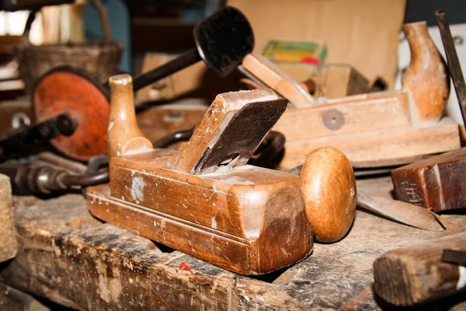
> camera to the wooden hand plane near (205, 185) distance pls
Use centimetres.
58.6 cm
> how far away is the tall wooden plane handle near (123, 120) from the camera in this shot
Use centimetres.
70.2 cm
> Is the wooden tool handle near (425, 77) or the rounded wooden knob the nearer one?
the rounded wooden knob
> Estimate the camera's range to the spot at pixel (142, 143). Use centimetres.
69.2 cm
